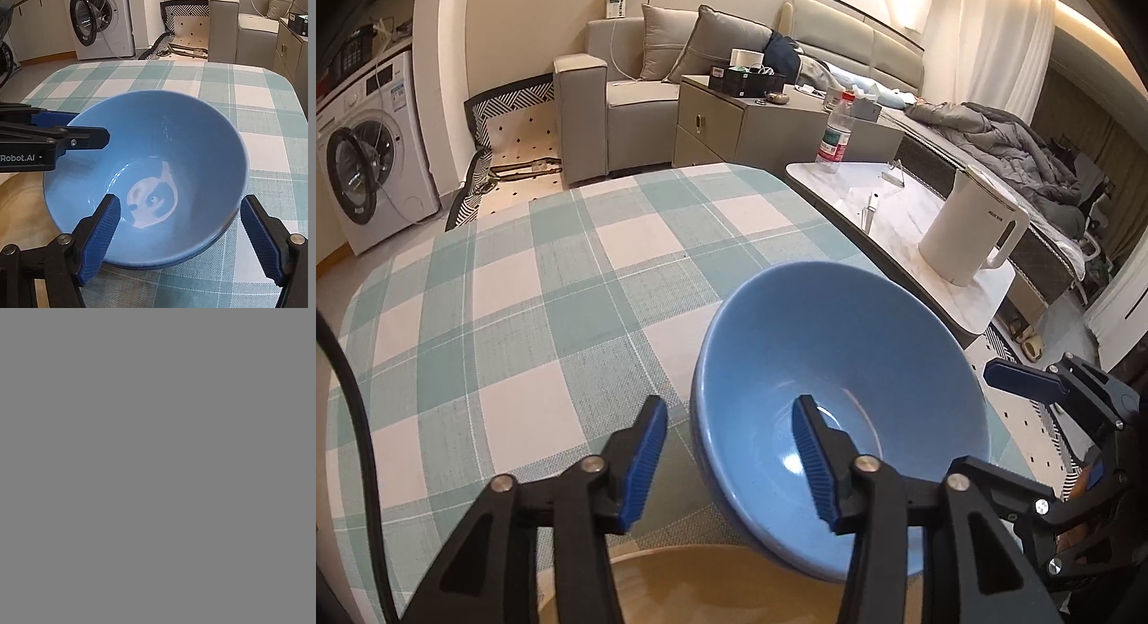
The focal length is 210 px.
[INFO] point-to-point distance the wooden plate at (12, 213)–the bowl at (171, 155): 24.1 cm
[INFO] deeper object, the table at (265, 128) vs the bowl at (171, 155): the table
[INFO] point (302, 133) range from camera: 27.6 cm
[INFO] d_depth(point (159, 58), the wooden plate at (12, 213)): 129.8 cm
[INFO] point (302, 133) to the table at (265, 128) straight line: 6.7 cm
[INFO] nearest pick (point (199, 33), point (259, 82)): point (259, 82)
[INFO] depth at point (61, 118): 19.6 cm
[INFO] lens-to-point (178, 228) distance: 17.5 cm
